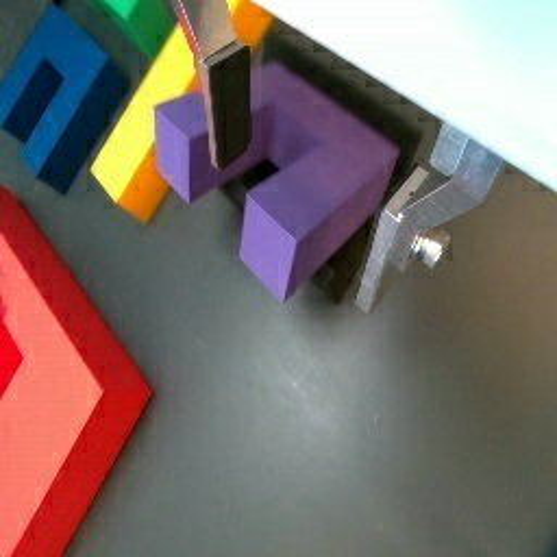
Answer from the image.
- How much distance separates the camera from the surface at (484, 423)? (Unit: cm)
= 19.2
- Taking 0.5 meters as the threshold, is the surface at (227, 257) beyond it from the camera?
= No.
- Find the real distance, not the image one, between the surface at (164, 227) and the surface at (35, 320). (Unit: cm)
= 10.3
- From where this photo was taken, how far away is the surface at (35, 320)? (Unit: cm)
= 23.0
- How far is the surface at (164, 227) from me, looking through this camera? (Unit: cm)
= 27.9
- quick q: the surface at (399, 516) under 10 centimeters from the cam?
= No.
